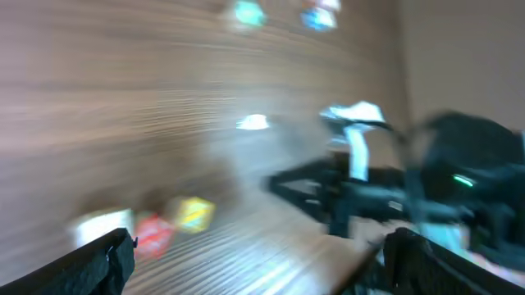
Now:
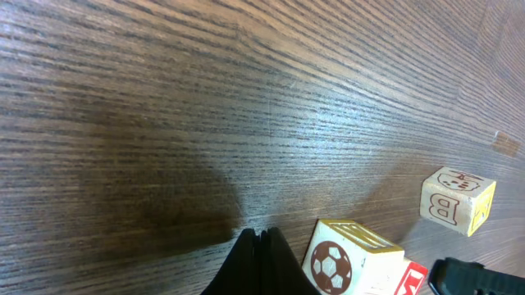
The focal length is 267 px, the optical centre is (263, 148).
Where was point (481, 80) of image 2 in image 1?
[204, 95]
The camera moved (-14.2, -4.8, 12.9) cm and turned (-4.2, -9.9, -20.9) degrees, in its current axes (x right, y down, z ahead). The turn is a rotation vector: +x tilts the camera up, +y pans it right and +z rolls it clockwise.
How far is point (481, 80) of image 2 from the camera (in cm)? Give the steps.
Match in image 1: (204, 95)
Lens distortion: small
With the camera's turn undone = (204, 95) rotated by (4.2, 9.9, 20.9) degrees = (276, 66)
Shift in x = 276 − 481 = -205 px
Pixels from centre = 276 − 263 = 13 px
Depth = (focal length × move right − pixels from centre × move ahead) ÷ shift = (267 × (-14.2) − 13 × 12.9) ÷ (-205) = (-3791.4 − 167.7) ÷ (-205) = -3959.1 ÷ (-205) = 19.3 cm
